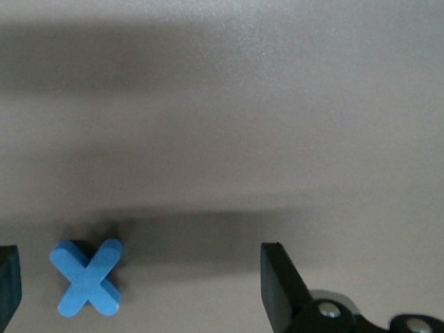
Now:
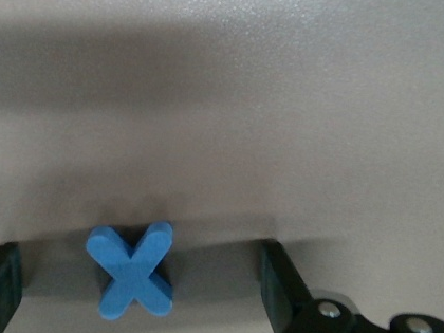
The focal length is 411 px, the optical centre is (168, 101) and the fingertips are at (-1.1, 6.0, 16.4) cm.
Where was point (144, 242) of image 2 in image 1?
[97, 256]
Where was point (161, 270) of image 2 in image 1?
[111, 276]
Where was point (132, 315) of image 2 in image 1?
[86, 314]
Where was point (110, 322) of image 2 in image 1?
[67, 319]
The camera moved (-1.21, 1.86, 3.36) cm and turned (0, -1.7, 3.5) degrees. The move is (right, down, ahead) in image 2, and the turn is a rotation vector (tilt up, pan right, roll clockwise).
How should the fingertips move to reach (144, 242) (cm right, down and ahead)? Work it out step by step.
Match in image 1: (97, 256)
Lens distortion: small
Without the rotation = (97, 256) rotated by (0, 1.7, -3.5) degrees = (119, 259)
Disparity in x = 119 - 144 = -25 px
Pixels from centre = 119 - 168 = -49 px
Depth = (focal length * move right - pixels from centre * move ahead) / disparity = (411 * (-1.21) - (-49) * 3.36) / (-25) = (-497.31 - (-164.64)) / (-25) = -332.67 / (-25) = 13.3 cm
Right of the camera = (x - centre x) * depth / focal length = (144 - 168) * 13.3 / 411 = -0.8 cm
Down from the camera = (y - centre y) * depth / focal length = (242 - 101) * 13.3 / 411 = 4.6 cm
From the fingertips = (right, down, depth) - fingertips = (-0.8, 4.6, 13.3) - (-1.1, 6.0, 16.4) = (0.3, -1.4, -3.1) cm
Between the fingers? maybe
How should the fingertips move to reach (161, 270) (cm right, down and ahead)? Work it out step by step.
Match in image 1: (111, 276)
Lens distortion: small
Without the rotation = (111, 276) rotated by (0, 1.7, -3.5) degrees = (134, 278)
Disparity in x = 134 - 161 = -27 px
Pixels from centre = 134 - 168 = -34 px
Depth = (focal length * move right - pixels from centre * move ahead) / disparity = (411 * (-1.21) - (-34) * 3.36) / (-27) = (-497.31 - (-114.24)) / (-27) = -383.07 / (-27) = 14.2 cm
Right of the camera = (x - centre x) * depth / focal length = (161 - 168) * 14.2 / 411 = -0.2 cm
Down from the camera = (y - centre y) * depth / focal length = (270 - 101) * 14.2 / 411 = 5.8 cm
From the fingertips = (right, down, depth) - fingertips = (-0.2, 5.8, 14.2) - (-1.1, 6.0, 16.4) = (0.9, -0.2, -2.2) cm
Between the fingers? yes
